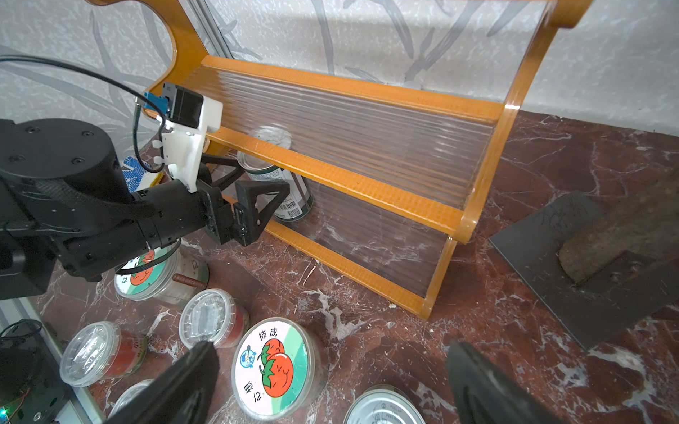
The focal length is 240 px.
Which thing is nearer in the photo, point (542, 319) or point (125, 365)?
point (542, 319)

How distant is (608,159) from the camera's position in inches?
14.69

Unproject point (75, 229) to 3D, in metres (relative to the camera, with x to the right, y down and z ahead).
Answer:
(-0.197, 0.012, 0.174)

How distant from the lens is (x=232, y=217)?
26.6 cm

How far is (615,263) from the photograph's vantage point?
0.829ft

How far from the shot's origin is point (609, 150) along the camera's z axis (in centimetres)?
37.9

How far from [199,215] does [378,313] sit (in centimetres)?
24.7

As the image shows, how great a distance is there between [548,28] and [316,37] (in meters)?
0.540

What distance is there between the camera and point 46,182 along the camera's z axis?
0.144m

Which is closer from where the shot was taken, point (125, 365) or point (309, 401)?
point (309, 401)

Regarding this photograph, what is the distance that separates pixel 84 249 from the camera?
0.625 ft

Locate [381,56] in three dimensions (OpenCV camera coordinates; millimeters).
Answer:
(91, -321, 541)

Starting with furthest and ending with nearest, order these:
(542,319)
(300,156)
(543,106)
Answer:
(543,106)
(542,319)
(300,156)

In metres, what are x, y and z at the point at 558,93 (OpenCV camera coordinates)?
(0.381, -0.194, 0.439)

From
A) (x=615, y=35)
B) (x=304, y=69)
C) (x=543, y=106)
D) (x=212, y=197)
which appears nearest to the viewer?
(x=212, y=197)

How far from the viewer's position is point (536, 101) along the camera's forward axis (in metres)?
0.464

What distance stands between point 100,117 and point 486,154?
32.14 inches

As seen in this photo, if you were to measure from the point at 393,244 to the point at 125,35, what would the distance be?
76.7cm

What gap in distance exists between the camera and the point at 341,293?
34.6cm

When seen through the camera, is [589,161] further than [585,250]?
Yes

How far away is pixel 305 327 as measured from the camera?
0.331 metres

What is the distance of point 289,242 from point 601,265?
0.369 m

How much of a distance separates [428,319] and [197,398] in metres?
0.290
